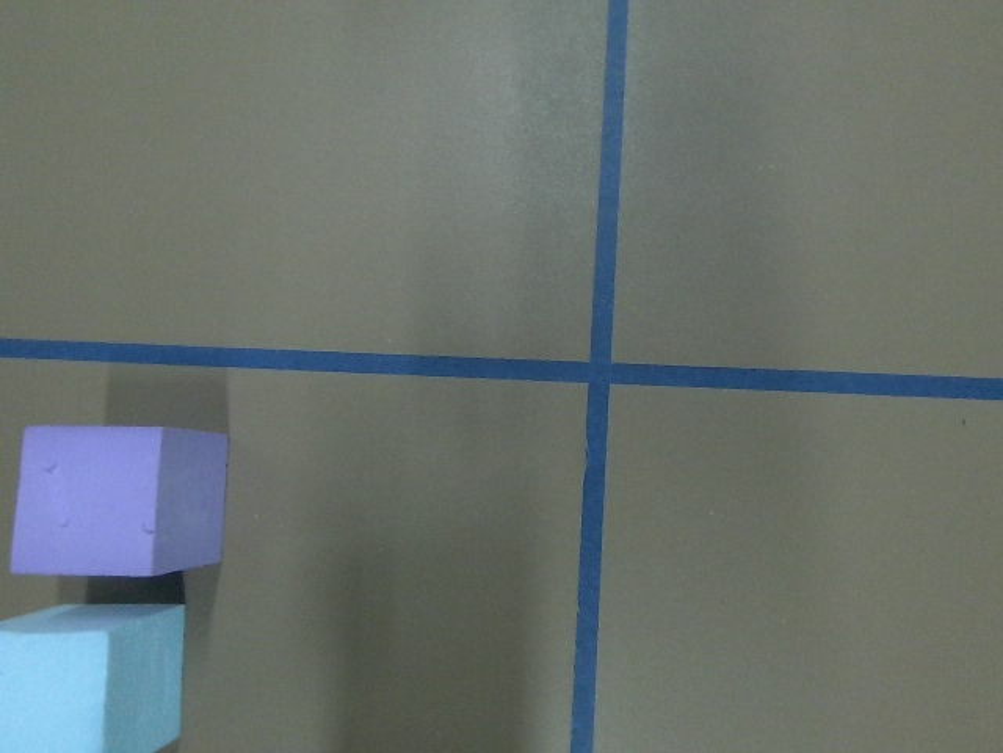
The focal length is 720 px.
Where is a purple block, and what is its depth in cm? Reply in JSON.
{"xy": [116, 501], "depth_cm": 29.6}
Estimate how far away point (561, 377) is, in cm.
35.0
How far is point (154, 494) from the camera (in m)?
0.295
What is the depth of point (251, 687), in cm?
34.1
